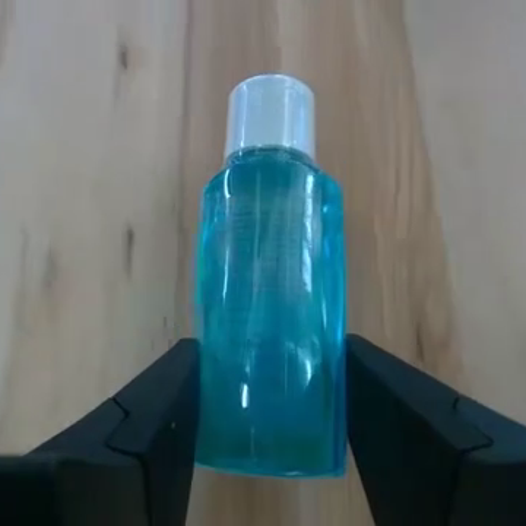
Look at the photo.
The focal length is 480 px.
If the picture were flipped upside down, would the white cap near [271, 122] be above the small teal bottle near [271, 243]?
no
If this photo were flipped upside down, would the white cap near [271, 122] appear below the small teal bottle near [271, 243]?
yes
